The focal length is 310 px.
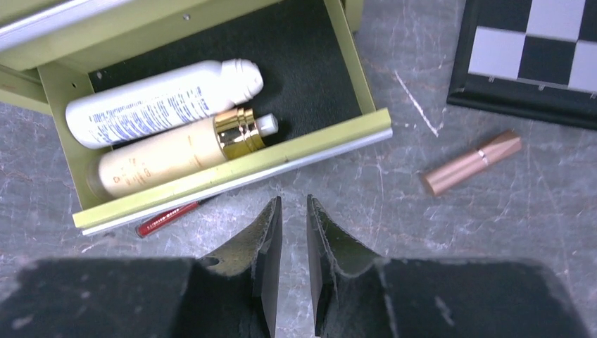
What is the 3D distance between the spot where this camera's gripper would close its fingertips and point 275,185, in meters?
0.129

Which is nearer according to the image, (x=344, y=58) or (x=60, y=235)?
(x=344, y=58)

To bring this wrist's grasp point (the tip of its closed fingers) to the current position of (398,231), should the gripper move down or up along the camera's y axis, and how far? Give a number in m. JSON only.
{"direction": "down", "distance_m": 0.036}

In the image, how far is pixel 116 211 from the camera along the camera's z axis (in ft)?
0.723

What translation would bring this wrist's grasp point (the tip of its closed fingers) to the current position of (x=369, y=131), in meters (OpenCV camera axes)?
(0.051, -0.043, 0.058)

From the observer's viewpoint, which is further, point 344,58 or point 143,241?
point 143,241

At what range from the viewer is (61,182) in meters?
0.302

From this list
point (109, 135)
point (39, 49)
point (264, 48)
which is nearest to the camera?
point (39, 49)

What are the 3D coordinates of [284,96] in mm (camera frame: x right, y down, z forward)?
(-11, -65, 269)

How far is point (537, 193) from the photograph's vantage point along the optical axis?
0.253m

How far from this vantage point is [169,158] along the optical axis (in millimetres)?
234

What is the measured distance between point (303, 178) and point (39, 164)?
270mm

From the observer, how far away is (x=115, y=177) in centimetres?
23.7

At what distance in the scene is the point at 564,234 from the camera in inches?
9.79

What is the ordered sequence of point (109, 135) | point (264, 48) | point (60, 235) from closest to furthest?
point (109, 135)
point (264, 48)
point (60, 235)

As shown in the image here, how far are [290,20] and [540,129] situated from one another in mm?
235

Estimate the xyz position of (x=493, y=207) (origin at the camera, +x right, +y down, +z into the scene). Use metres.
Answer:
(0.167, 0.032, 0.256)

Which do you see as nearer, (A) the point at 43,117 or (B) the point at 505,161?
(B) the point at 505,161

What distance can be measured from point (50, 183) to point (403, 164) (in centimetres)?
34.5

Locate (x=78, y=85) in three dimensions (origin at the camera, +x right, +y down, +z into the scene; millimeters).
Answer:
(-192, -74, 265)

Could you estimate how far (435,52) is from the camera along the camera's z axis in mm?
271

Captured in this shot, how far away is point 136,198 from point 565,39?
1.104 ft

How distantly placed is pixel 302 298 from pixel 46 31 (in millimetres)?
259

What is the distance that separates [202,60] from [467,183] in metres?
0.257

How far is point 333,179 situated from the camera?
0.272m

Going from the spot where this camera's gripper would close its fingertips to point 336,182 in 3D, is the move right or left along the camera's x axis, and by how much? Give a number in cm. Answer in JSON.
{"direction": "right", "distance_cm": 3.7}

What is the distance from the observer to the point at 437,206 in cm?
26.1
